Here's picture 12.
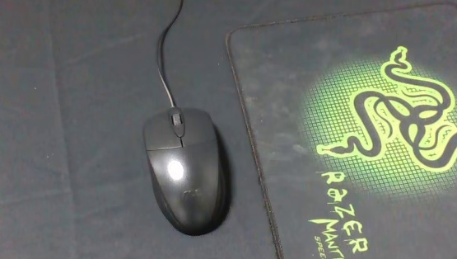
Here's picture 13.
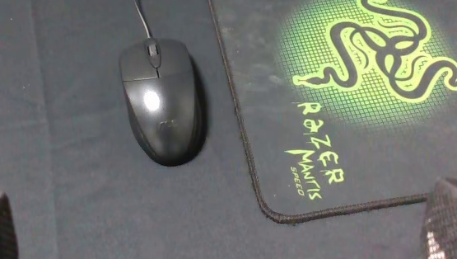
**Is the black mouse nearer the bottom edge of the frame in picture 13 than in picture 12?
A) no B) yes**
A) no

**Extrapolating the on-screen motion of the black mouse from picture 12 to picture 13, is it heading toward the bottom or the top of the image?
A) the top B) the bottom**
A) the top

